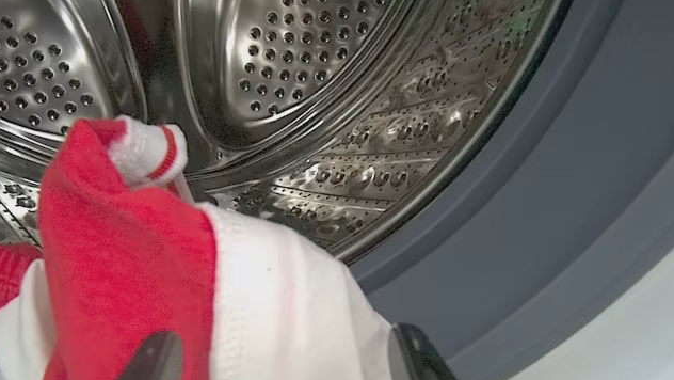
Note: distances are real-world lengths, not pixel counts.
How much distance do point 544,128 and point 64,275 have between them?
131 mm

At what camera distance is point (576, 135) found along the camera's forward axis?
145 millimetres

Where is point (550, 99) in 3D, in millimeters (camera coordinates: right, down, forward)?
(60, -25, 155)

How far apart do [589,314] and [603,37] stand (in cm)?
7.3

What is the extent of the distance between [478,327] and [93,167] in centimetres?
10.9

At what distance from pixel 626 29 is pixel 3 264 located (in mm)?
198

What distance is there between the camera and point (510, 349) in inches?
5.75

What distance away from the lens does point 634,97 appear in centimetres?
13.2

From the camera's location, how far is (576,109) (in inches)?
5.78

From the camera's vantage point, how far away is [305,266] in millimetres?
110

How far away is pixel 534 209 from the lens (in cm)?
15.2

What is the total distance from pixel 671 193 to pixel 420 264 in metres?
0.076

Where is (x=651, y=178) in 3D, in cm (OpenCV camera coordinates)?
(7.2, -0.2, 12.5)

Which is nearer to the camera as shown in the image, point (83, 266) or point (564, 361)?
point (83, 266)

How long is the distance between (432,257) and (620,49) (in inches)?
3.10

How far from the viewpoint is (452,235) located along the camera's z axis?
174mm

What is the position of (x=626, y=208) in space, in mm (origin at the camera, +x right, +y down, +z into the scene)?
(69, 5, 129)

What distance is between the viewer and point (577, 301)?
14.0 cm

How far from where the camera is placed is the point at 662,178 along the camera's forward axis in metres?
0.124
